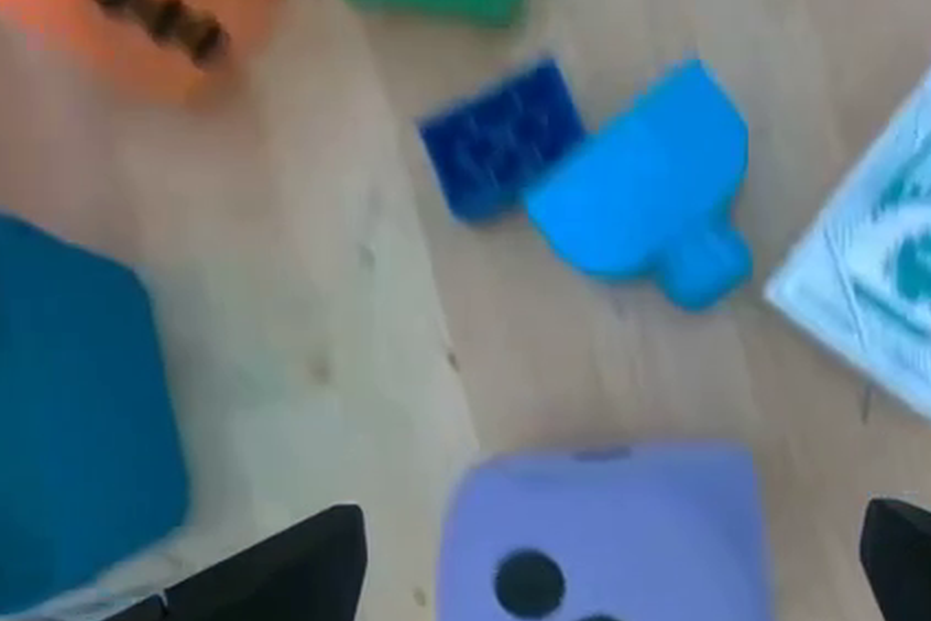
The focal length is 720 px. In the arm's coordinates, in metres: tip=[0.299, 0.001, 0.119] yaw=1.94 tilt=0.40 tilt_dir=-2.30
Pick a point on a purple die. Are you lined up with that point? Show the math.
Purple die: pixel (599, 611)
Where the gripper would land: (632, 486)
Offset right in the image ≈ -0.007 m
Offset up in the image ≈ -0.027 m
Image right, in the arm's axes = (cos(yaw), sin(yaw)) = (cos(1.94), sin(1.94)) = (-0.361, 0.933)
Image up, in the arm's axes = (-sin(yaw), cos(yaw)) = (-0.933, -0.361)
Move = offset right × image right + offset up × image up = -0.007 × (-0.361, 0.933) + (-0.027) × (-0.933, -0.361) = (0.028, 0.003) m
Target = tip + move = (0.299, 0.001) + (0.028, 0.003) = (0.327, 0.004) m
Length of the move = √(0.028² + 0.003²) = 0.028 m
Lined up (within 0.02 m)? 0.028 ≥ 0.02, so no
